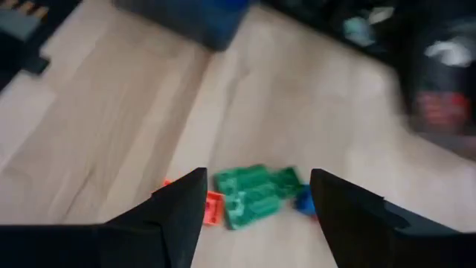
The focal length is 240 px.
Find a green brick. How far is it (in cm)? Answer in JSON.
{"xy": [249, 195], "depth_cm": 26.8}
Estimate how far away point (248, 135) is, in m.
0.317
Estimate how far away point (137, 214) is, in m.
0.062
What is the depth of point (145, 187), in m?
0.255
